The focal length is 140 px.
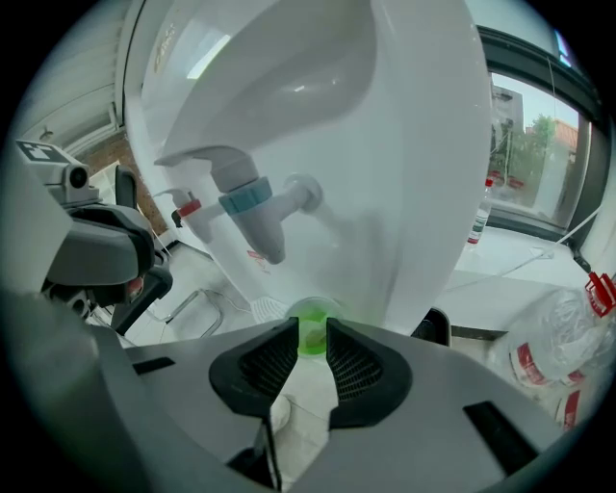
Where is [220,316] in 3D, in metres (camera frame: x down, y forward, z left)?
(0.445, 0.789, 0.569)

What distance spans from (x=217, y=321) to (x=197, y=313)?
0.22m

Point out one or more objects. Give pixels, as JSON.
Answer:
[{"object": "green cup", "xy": [311, 309]}]

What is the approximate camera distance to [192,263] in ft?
4.57

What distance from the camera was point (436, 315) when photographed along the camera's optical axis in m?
0.40

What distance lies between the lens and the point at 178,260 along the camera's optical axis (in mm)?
1557

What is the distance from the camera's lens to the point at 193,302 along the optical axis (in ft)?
3.00

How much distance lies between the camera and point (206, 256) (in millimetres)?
1428

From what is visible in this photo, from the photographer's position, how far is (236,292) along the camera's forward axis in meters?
0.93

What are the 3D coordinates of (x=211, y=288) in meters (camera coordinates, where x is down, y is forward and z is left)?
(0.334, 1.005, 0.789)

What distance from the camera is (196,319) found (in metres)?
0.79

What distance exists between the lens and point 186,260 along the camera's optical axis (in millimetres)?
1499
